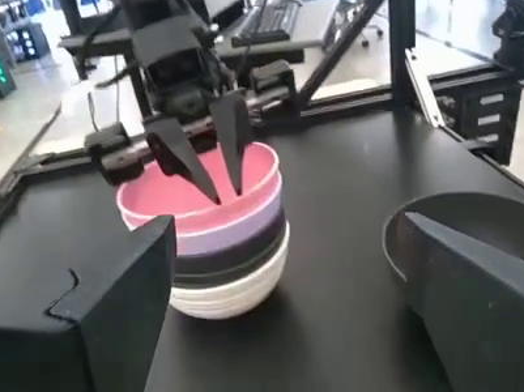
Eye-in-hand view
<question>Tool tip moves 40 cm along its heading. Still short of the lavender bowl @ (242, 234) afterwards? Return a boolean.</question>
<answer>False</answer>
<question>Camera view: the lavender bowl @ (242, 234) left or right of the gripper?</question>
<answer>Left</answer>
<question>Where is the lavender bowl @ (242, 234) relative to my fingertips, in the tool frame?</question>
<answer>Left by 1.8 cm, down by 11.5 cm, forward by 20.2 cm</answer>
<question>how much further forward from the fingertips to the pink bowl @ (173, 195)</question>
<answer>28.6 cm</answer>
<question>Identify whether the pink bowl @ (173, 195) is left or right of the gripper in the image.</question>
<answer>Left</answer>
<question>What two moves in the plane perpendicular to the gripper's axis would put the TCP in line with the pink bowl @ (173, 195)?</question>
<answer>Left by 8.9 cm, down by 11.9 cm</answer>
